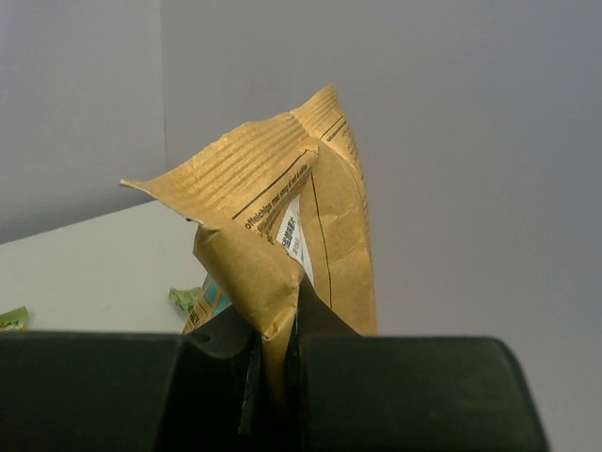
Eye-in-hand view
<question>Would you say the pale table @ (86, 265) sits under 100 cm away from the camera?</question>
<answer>Yes</answer>
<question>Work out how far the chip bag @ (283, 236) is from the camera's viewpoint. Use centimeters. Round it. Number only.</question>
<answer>12</answer>
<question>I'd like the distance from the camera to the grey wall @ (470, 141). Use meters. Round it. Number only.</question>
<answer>0.40</answer>
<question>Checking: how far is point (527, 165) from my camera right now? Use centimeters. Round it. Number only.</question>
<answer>36</answer>
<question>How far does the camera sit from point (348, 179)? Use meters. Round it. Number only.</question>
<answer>0.16</answer>
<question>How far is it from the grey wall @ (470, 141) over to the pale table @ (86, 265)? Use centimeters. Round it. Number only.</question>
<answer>71</answer>
